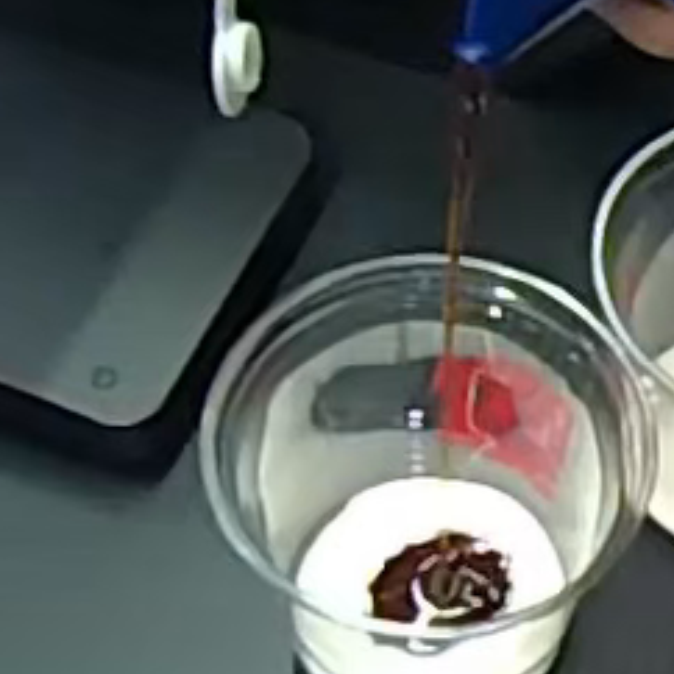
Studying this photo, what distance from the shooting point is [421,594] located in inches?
16.34

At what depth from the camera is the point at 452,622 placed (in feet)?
1.350

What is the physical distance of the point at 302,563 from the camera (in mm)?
422

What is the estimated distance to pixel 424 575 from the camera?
41.8 cm

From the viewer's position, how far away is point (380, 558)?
423 millimetres

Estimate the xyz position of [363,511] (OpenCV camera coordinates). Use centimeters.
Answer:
(0.7, 4.6, 42.9)

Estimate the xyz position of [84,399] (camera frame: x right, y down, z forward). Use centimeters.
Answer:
(-7.1, 1.8, 47.0)

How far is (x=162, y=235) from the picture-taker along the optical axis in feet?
1.659

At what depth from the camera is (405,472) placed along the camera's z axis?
0.434m

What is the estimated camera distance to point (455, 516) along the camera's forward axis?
428mm

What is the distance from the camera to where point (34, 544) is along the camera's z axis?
0.484 meters
